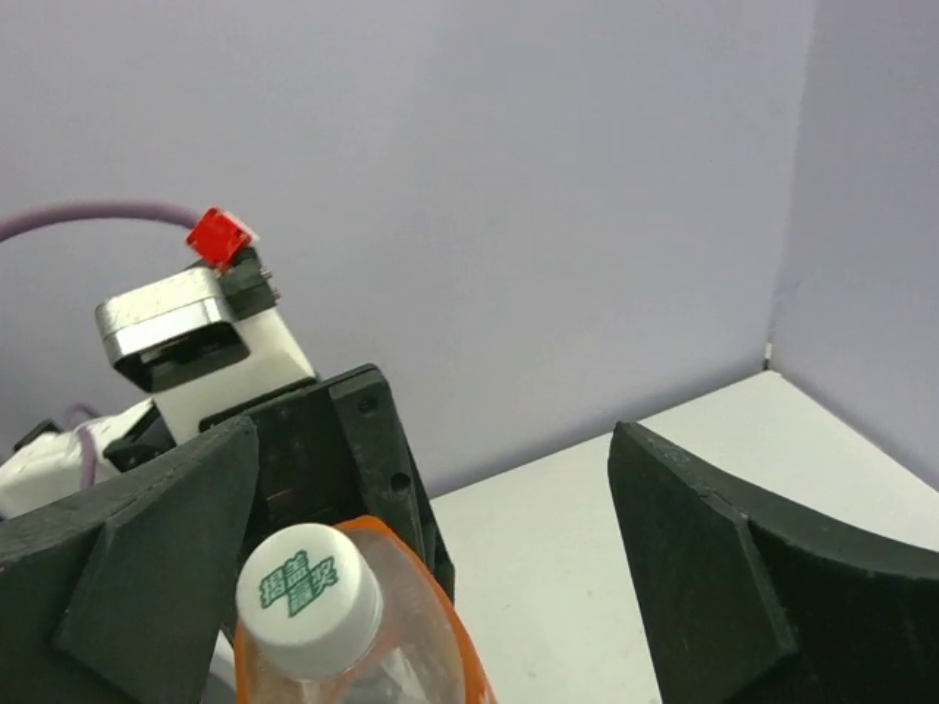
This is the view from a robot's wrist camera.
The bottle at (351, 634) and the white cap at (308, 587) sit about 1.4cm from each other.
To fit around the white cap, the fingers should spread 2.9cm.
Along the camera's viewing axis, the bottle is 14.1cm out.
